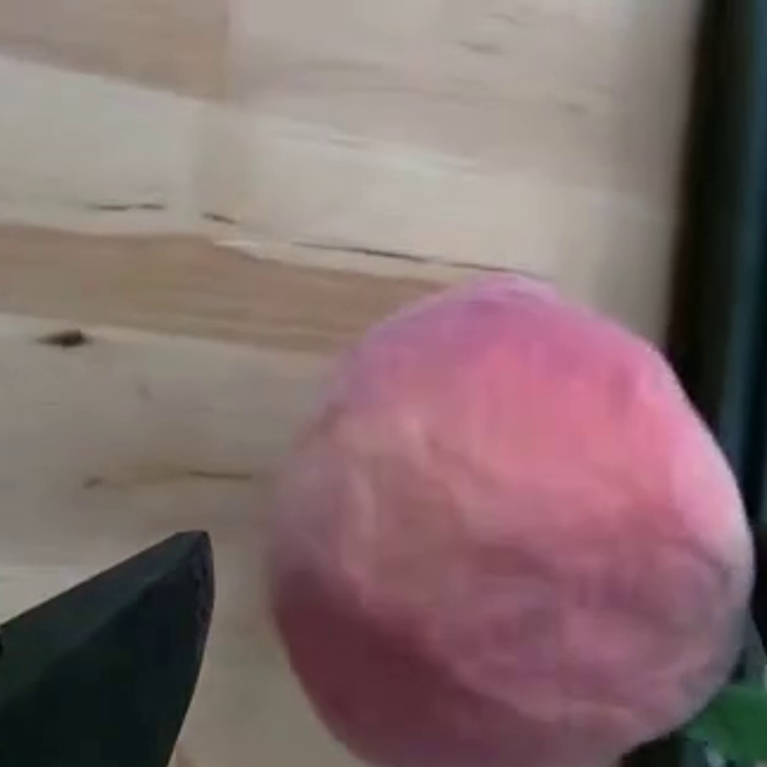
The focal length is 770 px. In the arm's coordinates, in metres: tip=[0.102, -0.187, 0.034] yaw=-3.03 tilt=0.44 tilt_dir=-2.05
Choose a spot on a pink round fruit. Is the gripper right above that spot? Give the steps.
Pink round fruit: pixel (504, 535)
Going straight down, the gripper lands at: (492, 557)
Gap right in the picture ≈ -0.008 m
Gap up in the picture ≈ 0.007 m
Picture right, in the arm's axes = (cos(yaw), sin(yaw)) = (cos(-3.03), sin(-3.03)) = (-0.994, -0.111)
Picture up, in the arm's axes = (-sin(yaw), cos(yaw)) = (0.111, -0.994)
Move = gap right × picture right + gap up × picture up = -0.008 × (-0.994, -0.111) + 0.007 × (0.111, -0.994) = (0.009, -0.006) m
Target = tip + move = (0.102, -0.187) + (0.009, -0.006) = (0.111, -0.193) m
Length of the move = √(0.009² + (-0.006)²) = 0.011 m
Lined up (within 0.02 m)? 0.011 < 0.02, so yes
